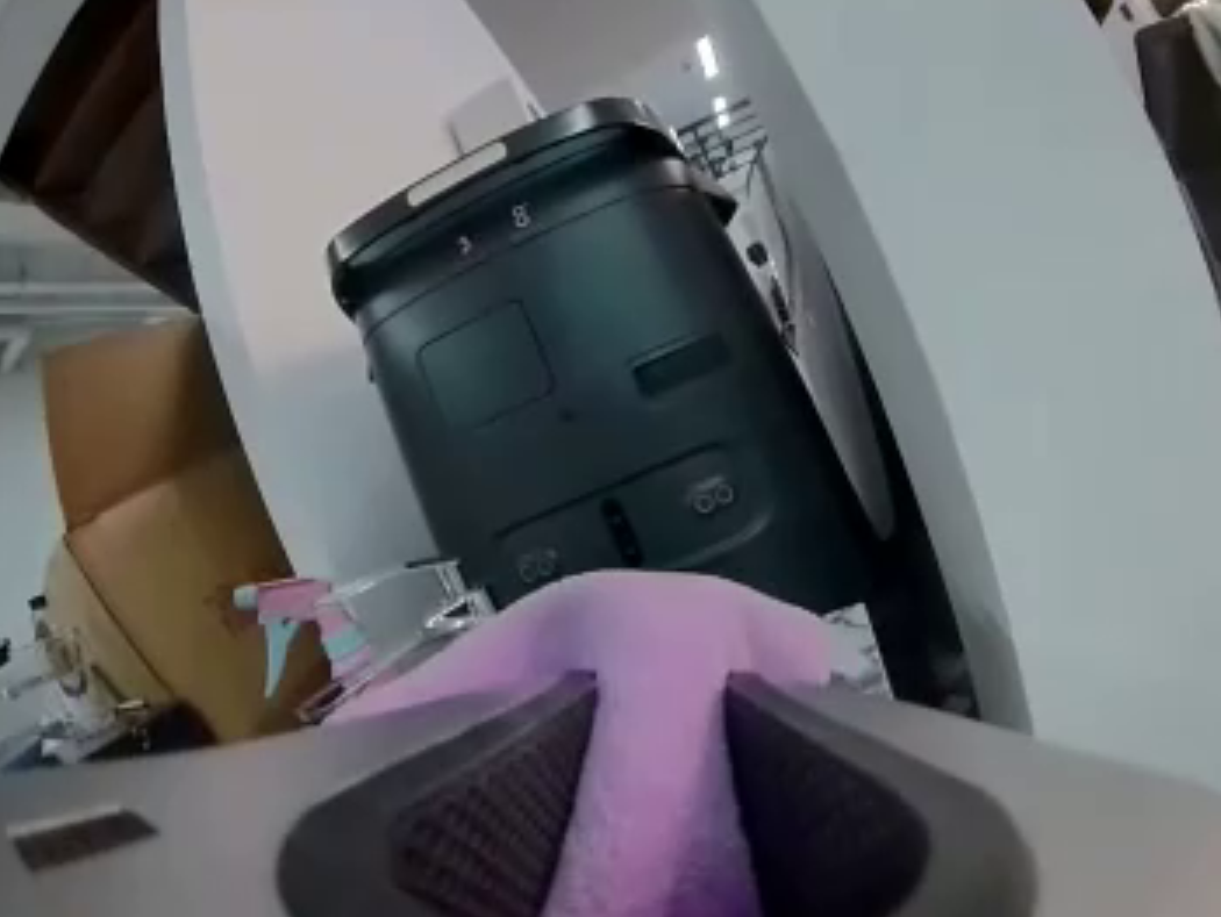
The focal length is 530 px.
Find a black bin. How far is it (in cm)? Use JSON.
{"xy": [563, 367], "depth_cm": 60.4}
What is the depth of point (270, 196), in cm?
77.9
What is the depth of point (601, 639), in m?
0.112
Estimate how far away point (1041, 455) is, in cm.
27.1
